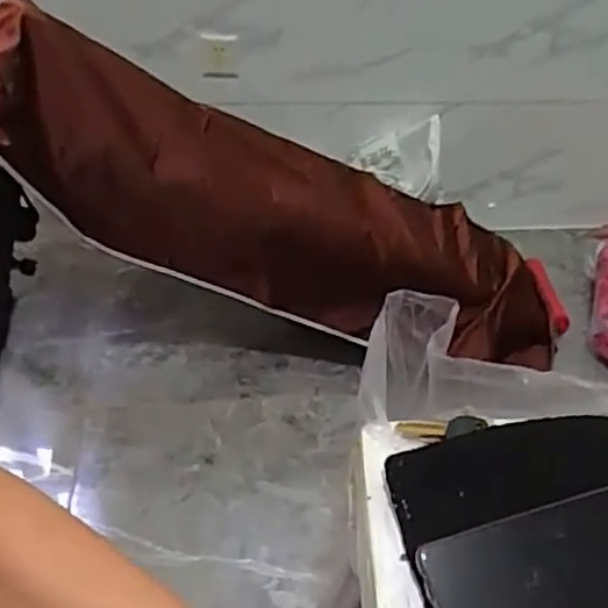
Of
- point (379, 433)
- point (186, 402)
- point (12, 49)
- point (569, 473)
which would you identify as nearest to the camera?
point (569, 473)

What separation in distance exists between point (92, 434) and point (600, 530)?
1348 millimetres

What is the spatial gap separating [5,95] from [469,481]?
4.068 feet

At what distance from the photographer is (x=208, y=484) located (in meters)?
1.504

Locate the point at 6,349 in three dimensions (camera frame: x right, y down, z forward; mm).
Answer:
(-684, 113, 1718)

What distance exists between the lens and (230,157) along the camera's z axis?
141.8 cm

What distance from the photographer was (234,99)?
1877 mm

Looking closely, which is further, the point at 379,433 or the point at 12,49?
the point at 12,49

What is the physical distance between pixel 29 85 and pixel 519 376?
1126 mm

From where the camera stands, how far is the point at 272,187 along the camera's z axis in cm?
141.3

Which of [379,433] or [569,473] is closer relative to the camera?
[569,473]

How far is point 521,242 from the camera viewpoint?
202.4 centimetres

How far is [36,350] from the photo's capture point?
5.854 ft

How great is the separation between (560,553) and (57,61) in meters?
1.267

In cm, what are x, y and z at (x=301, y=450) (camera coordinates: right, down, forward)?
(-0.4, 31.2, 150.5)

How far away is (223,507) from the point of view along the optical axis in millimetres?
1469

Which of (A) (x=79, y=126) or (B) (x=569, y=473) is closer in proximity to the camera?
(B) (x=569, y=473)

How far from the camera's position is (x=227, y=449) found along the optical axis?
1584mm

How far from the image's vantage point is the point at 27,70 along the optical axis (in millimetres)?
1381

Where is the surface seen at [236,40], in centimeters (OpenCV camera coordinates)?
(-14.8, -58.5, 177.3)

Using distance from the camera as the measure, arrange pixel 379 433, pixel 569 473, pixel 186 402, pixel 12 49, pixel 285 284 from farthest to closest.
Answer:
pixel 285 284 > pixel 186 402 > pixel 12 49 > pixel 379 433 > pixel 569 473

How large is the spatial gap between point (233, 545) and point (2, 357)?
0.731 meters

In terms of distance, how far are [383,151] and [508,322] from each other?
510 mm
